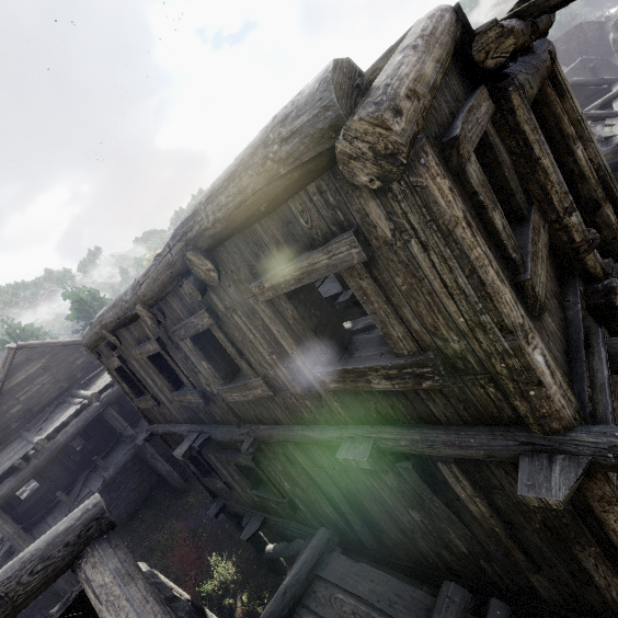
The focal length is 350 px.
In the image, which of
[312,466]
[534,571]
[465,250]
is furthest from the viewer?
[312,466]

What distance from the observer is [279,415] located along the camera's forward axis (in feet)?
16.1

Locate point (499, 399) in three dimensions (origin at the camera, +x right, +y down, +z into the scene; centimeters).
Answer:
(145, 69, 277)

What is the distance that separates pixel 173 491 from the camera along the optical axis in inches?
607

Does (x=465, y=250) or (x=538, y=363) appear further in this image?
(x=538, y=363)

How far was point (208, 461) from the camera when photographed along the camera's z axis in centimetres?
824

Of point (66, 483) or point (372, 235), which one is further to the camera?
point (66, 483)

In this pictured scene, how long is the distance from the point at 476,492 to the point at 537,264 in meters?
2.19

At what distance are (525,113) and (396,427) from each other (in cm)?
330

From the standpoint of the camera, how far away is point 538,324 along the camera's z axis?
2.87 metres

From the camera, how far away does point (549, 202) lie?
3662 mm

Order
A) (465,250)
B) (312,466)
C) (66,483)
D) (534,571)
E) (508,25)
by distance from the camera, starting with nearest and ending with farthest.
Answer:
(465,250) < (508,25) < (534,571) < (312,466) < (66,483)

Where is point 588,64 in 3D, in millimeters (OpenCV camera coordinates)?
(29952, -26308, 39067)

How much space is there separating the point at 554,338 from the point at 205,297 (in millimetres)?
3510

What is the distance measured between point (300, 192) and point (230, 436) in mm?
4856

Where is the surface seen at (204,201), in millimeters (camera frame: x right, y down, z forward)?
(-980, -1005, 3220)

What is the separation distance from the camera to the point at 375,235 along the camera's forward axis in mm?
2463

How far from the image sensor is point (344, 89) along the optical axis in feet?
6.99

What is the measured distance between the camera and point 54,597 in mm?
13367

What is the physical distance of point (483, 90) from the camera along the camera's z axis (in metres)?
3.19

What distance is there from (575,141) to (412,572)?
6.67m

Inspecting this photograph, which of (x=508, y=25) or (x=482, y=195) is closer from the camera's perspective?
(x=482, y=195)

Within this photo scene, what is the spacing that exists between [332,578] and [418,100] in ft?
19.6
